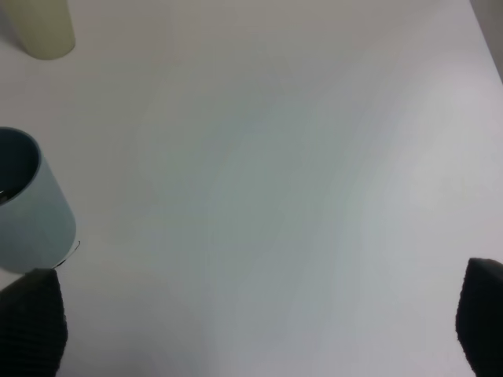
**If a lamp at the camera lit two equally pale objects, which would get less light, the pale yellow-green tumbler located at <39, 27> or the dull teal-green cup located at <27, 213>?**
the pale yellow-green tumbler

**Would you disagree or agree that, from the camera's view, the pale yellow-green tumbler located at <39, 27> is not on the gripper's right?**
agree

